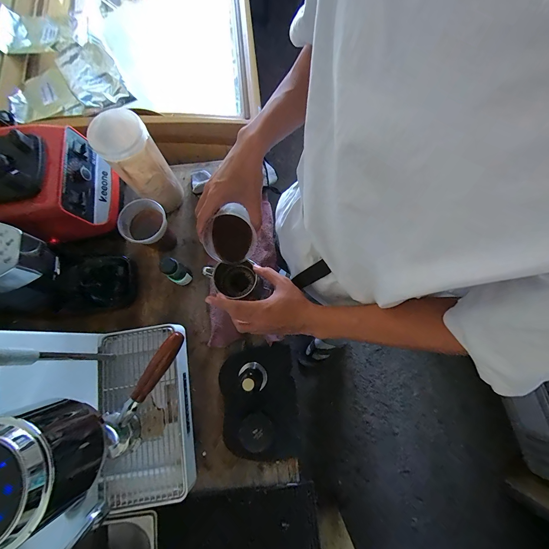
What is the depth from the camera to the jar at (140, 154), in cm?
54.3
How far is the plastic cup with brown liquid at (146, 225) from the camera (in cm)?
56.2
